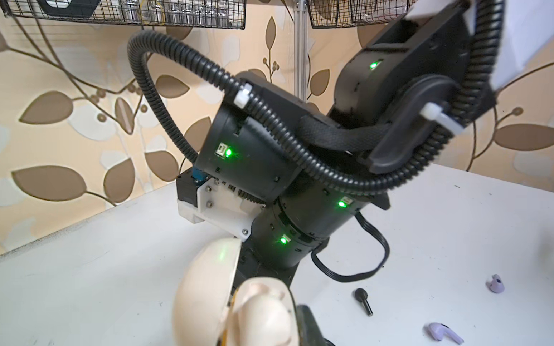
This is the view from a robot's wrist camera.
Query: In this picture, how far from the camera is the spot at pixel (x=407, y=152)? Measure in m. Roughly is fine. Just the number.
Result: 0.13
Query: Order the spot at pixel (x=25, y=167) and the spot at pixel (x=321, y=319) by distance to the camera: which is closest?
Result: spot at pixel (x=321, y=319)
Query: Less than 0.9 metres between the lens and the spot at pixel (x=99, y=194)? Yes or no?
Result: Yes.
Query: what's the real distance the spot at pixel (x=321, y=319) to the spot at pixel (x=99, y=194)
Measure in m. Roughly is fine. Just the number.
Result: 0.53
